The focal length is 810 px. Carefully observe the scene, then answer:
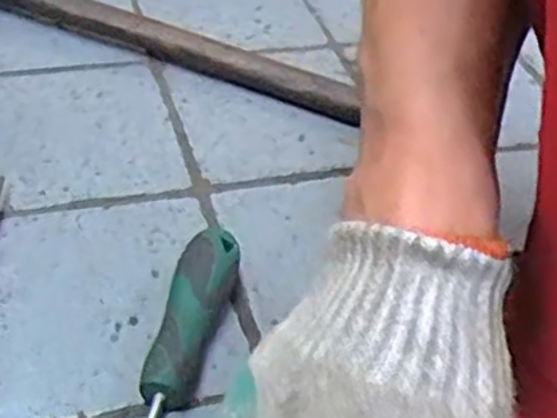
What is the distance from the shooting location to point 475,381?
23.7cm

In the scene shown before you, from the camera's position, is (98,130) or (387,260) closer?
(387,260)

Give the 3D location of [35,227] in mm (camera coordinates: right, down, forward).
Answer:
(-147, 11, 479)

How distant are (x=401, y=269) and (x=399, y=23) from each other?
9.5 centimetres

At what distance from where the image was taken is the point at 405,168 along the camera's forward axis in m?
0.261

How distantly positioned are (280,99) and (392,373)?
391 millimetres

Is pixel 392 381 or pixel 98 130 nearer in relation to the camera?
pixel 392 381

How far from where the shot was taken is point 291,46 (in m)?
0.667

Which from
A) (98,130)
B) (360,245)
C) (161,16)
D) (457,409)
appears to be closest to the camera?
(457,409)

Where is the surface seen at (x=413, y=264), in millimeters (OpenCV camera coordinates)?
(40, 17, 246)

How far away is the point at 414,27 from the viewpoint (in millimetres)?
284

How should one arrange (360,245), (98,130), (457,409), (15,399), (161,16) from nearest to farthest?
(457,409) → (360,245) → (15,399) → (98,130) → (161,16)

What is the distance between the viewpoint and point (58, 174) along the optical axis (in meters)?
0.513

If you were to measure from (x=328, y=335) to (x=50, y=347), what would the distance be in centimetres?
22.0

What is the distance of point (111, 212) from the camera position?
49.4cm

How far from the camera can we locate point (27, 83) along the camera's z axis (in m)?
0.586

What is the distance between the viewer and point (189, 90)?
599mm

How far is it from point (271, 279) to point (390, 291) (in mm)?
230

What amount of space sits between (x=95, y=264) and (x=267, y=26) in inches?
12.01

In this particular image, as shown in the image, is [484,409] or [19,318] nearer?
[484,409]

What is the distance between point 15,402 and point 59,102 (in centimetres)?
25.3

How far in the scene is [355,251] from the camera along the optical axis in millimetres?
259

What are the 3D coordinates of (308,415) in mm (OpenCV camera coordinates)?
(9, 60, 234)
